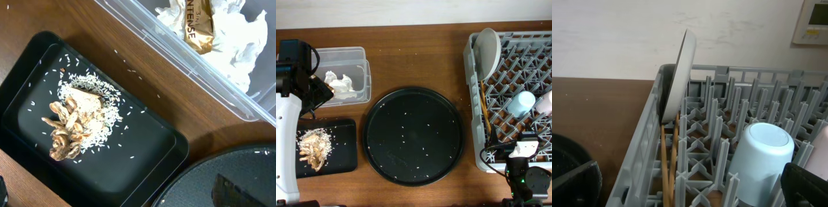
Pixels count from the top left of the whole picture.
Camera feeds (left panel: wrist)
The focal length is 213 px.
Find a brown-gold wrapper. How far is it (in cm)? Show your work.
Pixel: (197, 20)
Opposite edges: (184, 24), (212, 24)
Size in pixels = 212 - 184 = 28 px
Physical size ≈ 3.7 cm
Depth = focal length · physical size / size in pixels = 213 · 3.7 / 28 = 28.1 cm
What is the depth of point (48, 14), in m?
0.328
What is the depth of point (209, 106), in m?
0.317
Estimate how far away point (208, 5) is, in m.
0.277
